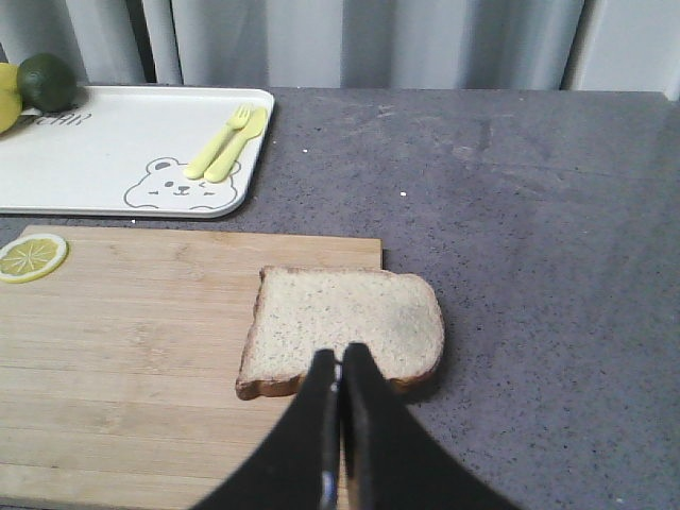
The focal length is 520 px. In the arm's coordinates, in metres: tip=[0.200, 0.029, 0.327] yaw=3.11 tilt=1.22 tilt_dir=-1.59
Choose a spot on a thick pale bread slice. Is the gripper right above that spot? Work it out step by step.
Thick pale bread slice: pixel (308, 310)
Going straight down, the gripper lands: below the picture
Error right in the picture ~ -0.034 m
Error up in the picture ~ 0.192 m
Picture right, in the arm's axes = (cos(yaw), sin(yaw)) = (cos(3.11), sin(3.11)) = (-1.000, 0.032)
Picture up, in the arm's axes = (-sin(yaw), cos(yaw)) = (-0.032, -1.000)
Move = error right * picture right + error up * picture up = -0.034 * (-1.000, 0.032) + 0.192 * (-0.032, -1.000) = (0.028, -0.193) m
New position = tip + move = (0.200, 0.029) + (0.028, -0.193) = (0.228, -0.164) m
Distance to move = sqrt(0.028**2 + (-0.193)**2) = 0.195 m
Lined up (within 0.02 m)? 0.195 >= 0.02, so no
